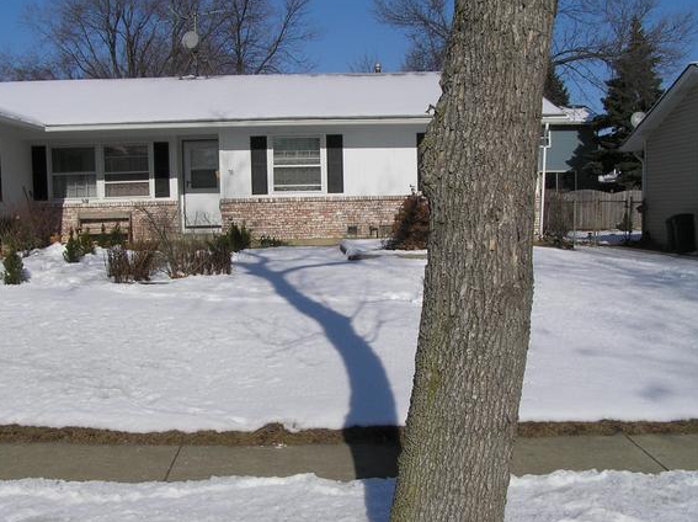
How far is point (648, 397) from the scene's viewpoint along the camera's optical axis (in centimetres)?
568

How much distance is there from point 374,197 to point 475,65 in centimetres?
1600

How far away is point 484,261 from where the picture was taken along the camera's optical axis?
264 cm

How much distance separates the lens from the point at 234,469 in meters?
4.53

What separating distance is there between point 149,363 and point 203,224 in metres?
12.6

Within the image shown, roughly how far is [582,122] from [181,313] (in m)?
35.7

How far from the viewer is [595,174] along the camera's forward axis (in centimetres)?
3850

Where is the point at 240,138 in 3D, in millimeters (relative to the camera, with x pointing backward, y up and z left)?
(-18529, 3165, 2797)

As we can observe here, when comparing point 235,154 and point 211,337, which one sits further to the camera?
point 235,154

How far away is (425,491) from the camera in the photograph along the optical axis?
2763mm

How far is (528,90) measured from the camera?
2633 mm

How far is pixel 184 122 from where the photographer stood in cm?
1784

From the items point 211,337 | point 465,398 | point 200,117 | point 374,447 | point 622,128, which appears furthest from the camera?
point 622,128

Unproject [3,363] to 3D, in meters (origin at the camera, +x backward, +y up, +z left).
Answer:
(-6.38, -0.91, 3.06)

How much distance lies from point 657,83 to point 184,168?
26.0m

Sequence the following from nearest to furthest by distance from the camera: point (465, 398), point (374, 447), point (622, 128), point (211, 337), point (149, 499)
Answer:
point (465, 398) < point (149, 499) < point (374, 447) < point (211, 337) < point (622, 128)

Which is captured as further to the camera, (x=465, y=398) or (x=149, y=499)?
(x=149, y=499)

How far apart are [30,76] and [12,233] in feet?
110

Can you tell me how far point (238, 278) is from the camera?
32.9 ft

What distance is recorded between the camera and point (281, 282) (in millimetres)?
9779

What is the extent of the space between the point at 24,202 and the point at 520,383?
56.3ft

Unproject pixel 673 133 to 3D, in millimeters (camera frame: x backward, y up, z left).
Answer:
(-18873, 3402, -8678)

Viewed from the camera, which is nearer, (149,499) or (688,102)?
(149,499)
